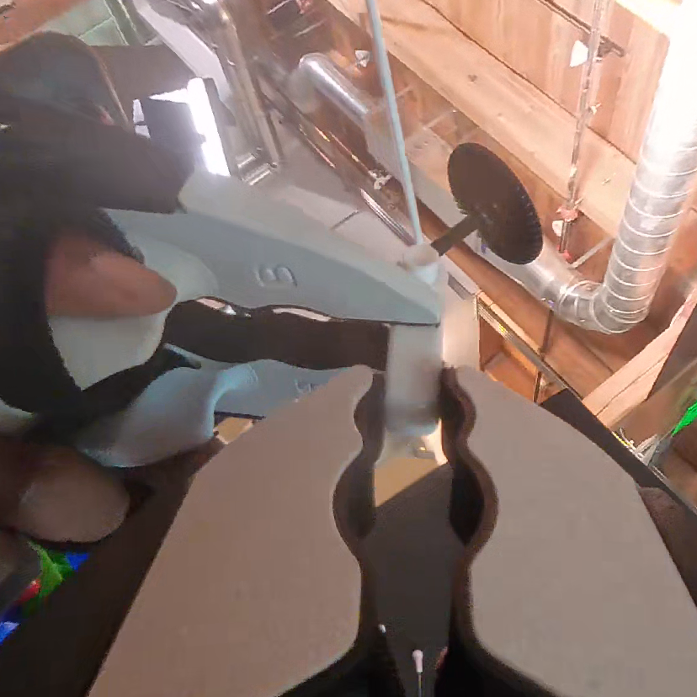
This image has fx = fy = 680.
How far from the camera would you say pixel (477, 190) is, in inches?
The range from the camera to pixel (477, 190) is 82.5 in.
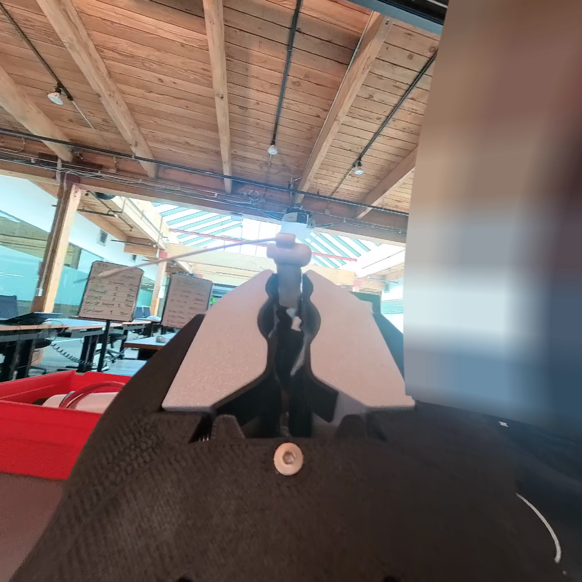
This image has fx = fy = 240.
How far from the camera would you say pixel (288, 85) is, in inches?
The range from the camera to pixel (288, 85) is 100.7 in.
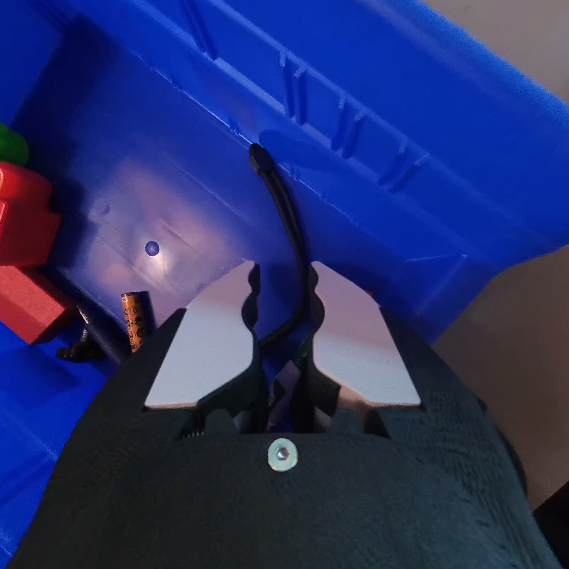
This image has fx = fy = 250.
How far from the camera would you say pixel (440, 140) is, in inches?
The range from the camera to pixel (440, 140) is 2.6 in.
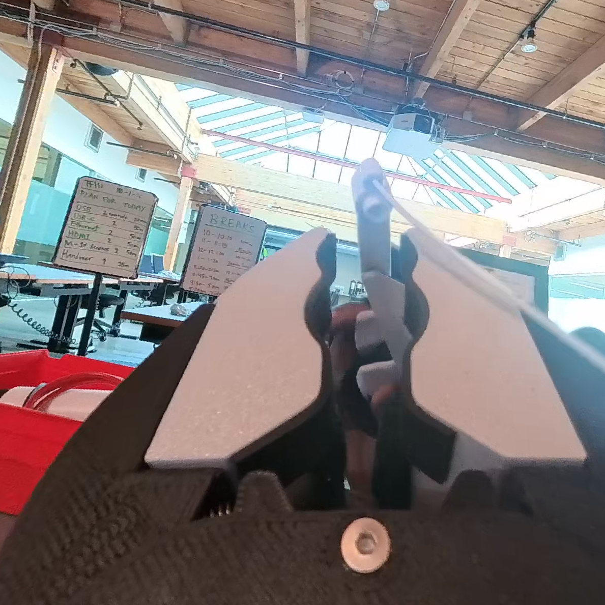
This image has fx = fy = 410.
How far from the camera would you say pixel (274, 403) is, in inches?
The range from the camera to pixel (274, 403) is 3.0 in.
